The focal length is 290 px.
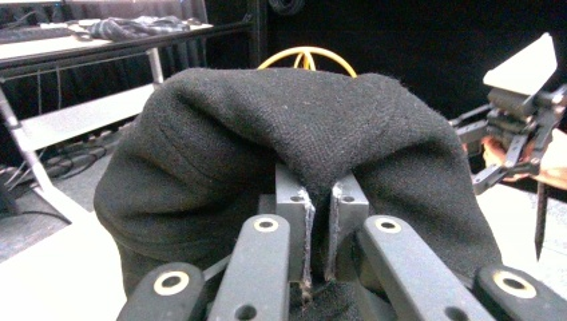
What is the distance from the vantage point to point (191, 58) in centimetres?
218.5

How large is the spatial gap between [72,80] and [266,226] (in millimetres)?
2021

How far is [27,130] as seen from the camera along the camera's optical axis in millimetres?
1391

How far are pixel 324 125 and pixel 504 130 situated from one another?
359 millimetres

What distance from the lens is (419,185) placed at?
0.100 m

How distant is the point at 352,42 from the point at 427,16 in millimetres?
342

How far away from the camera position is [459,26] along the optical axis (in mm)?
1120

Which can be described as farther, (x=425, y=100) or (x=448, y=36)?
(x=425, y=100)

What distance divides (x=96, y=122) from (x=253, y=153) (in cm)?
185.1

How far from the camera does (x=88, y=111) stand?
5.149 ft

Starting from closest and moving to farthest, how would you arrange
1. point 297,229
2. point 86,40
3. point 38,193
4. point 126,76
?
point 297,229 < point 86,40 < point 38,193 < point 126,76

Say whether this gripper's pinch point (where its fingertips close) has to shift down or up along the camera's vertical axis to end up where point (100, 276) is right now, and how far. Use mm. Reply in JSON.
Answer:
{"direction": "down", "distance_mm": 143}

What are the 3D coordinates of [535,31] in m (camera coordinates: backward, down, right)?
(-1.006, -0.450, 0.886)

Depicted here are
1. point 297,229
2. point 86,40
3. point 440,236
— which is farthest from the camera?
point 86,40

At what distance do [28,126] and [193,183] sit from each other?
1754 mm

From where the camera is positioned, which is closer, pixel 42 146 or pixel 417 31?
pixel 417 31

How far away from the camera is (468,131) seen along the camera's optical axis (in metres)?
0.361

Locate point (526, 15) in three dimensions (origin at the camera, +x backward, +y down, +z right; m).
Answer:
(-0.993, -0.499, 0.842)

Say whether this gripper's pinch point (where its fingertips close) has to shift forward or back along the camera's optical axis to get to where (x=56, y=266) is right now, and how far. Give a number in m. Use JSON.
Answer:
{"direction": "forward", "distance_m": 0.267}

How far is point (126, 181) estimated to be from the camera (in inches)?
4.43

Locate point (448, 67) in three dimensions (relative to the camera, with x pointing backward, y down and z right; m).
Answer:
(-1.218, -0.392, 0.705)

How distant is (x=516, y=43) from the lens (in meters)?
1.052

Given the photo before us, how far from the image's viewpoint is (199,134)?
0.095 metres

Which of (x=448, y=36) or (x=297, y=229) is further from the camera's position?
(x=448, y=36)

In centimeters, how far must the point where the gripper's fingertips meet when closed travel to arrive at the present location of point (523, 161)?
32.4

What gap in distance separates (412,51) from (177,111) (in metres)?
1.394

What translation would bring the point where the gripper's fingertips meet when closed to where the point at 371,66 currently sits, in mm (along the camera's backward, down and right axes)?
(-1286, -461, 420)
